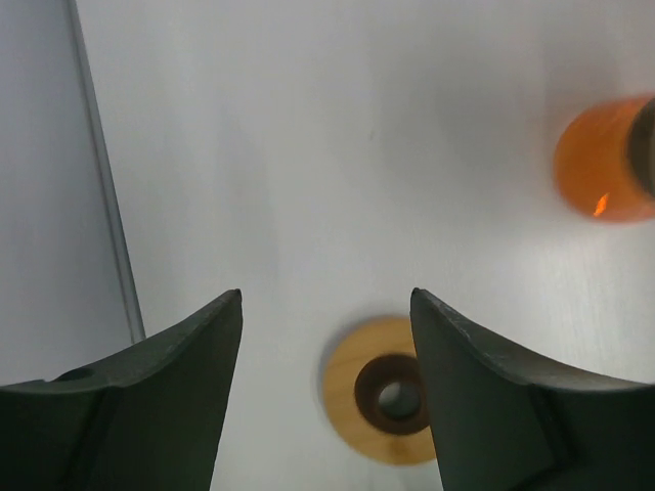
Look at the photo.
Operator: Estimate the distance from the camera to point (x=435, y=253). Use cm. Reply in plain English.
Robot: Measured from the camera, point (x=435, y=253) is 31.7 cm away.
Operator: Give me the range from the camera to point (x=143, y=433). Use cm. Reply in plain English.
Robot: The depth of point (x=143, y=433) is 7.1 cm.
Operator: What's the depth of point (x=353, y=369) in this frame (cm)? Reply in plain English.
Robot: The camera sees point (x=353, y=369) at a depth of 32.5 cm.
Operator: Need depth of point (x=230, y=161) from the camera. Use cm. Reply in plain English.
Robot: The distance between the lens and point (x=230, y=161) is 33.1 cm.
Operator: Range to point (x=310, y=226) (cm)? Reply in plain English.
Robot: The image puts point (x=310, y=226) at a depth of 32.7 cm.
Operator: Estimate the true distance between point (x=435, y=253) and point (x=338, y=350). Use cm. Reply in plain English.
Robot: The segment joining point (x=435, y=253) and point (x=338, y=350) has a length of 11.1 cm.
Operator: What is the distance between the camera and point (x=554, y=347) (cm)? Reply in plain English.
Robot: The distance from the camera to point (x=554, y=347) is 31.1 cm.
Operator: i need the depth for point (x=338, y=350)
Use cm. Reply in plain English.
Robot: Looking through the camera, point (x=338, y=350) is about 32.6 cm away.
